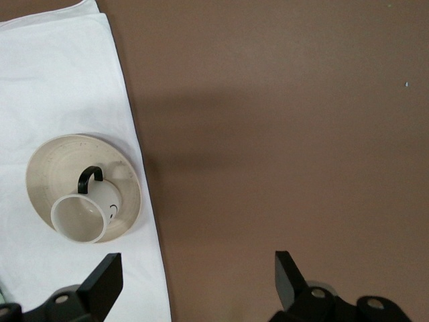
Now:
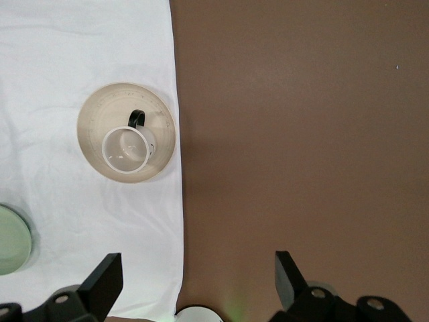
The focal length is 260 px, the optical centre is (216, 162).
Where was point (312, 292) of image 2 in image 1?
on the gripper
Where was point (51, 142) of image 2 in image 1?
[4, 202]
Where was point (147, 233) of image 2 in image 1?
[127, 288]
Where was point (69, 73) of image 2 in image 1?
[8, 125]
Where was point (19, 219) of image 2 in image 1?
out of view
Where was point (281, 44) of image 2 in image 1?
[256, 69]
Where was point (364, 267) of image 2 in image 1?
hidden
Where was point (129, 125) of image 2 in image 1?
[78, 190]
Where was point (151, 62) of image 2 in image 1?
[100, 105]
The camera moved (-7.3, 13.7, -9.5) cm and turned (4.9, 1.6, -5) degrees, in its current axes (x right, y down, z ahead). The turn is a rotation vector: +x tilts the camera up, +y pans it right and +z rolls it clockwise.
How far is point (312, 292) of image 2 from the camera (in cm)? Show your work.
In image 1: it moves with the camera, so can't triangulate
Depth ≈ 10.4 cm
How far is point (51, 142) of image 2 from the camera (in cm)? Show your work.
In image 1: (4, 202)
Lens distortion: small
With the camera's turn undone = (4, 202) rotated by (-4.9, -1.6, 5) degrees = (-15, 207)
Parallax in x = -15 − 51 = -66 px
Pixels from centre = -15 − 216 = -231 px
Depth = (focal length × move right − pixels from centre × move ahead) / parallax = (260 × (-7.3) − (-231) × (-9.5)) / (-66) = (-1898 − 2194.5) / (-66) = -4092.5 / (-66) = 62.0 cm
